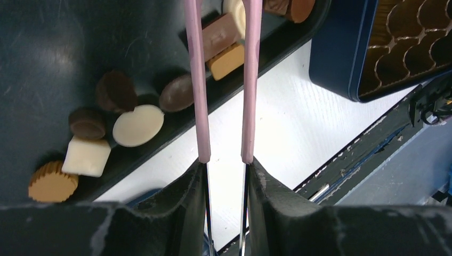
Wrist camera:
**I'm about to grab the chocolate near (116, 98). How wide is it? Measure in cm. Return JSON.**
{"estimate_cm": 2.5}

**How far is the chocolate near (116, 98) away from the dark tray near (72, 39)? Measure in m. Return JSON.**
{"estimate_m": 0.046}

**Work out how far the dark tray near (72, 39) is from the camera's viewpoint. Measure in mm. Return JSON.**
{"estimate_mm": 147}

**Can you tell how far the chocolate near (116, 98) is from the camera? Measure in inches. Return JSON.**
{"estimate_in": 6.0}

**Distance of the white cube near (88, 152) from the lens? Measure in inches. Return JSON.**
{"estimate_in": 6.6}

